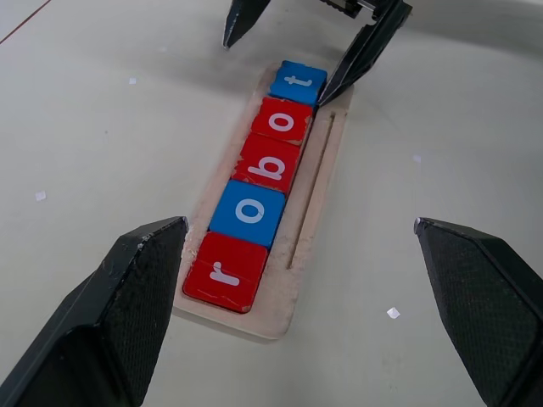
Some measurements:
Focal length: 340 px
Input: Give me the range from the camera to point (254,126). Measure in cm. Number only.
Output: 19.6
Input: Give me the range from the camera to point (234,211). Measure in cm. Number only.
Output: 17.0
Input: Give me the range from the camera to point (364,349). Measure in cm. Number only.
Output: 15.0
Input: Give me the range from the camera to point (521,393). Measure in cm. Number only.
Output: 6.3
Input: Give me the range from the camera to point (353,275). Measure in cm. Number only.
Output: 16.6
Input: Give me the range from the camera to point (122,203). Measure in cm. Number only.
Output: 17.5
